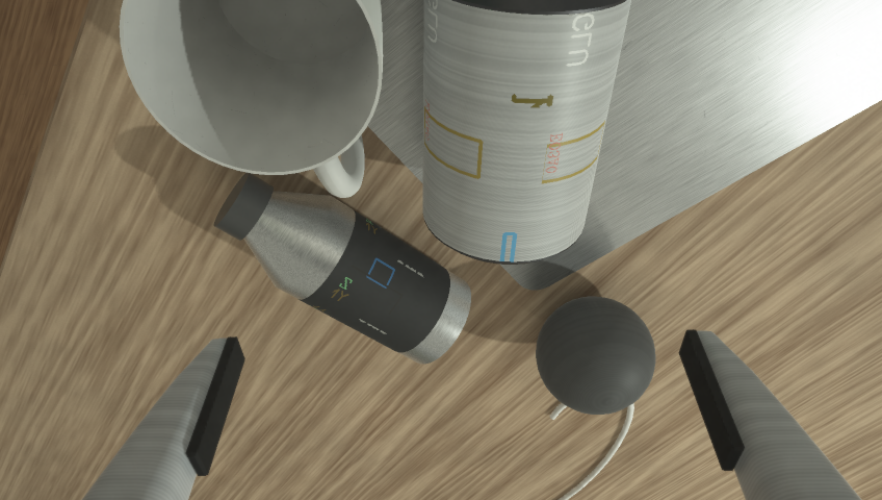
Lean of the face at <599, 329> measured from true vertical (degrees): 17 deg
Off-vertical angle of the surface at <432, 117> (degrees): 22 deg
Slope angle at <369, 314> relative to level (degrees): 3 deg
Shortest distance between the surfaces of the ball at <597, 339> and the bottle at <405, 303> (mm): 51 mm
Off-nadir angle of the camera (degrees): 39 deg
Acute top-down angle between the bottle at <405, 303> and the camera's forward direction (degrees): 46 deg
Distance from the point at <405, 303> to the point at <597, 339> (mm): 104 mm
